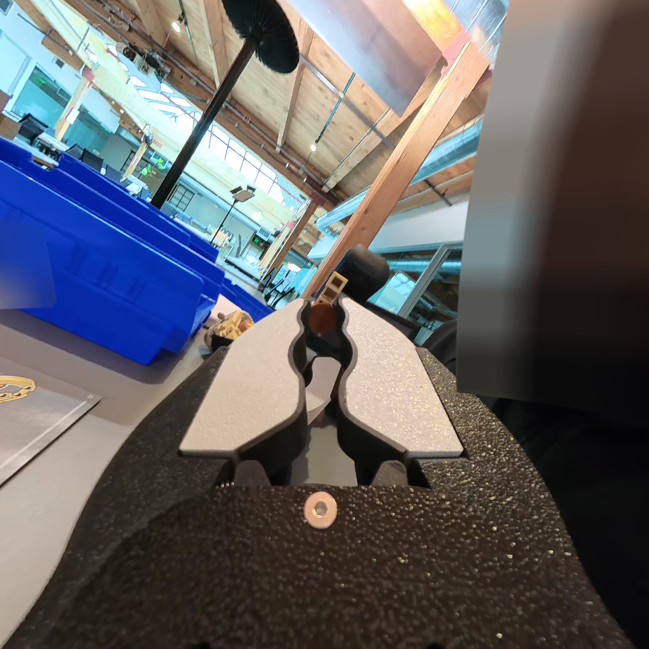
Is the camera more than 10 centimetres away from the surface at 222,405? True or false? False.
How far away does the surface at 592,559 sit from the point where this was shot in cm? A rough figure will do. Around 18 centimetres.
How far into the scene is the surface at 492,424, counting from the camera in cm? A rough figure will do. About 7 centimetres.
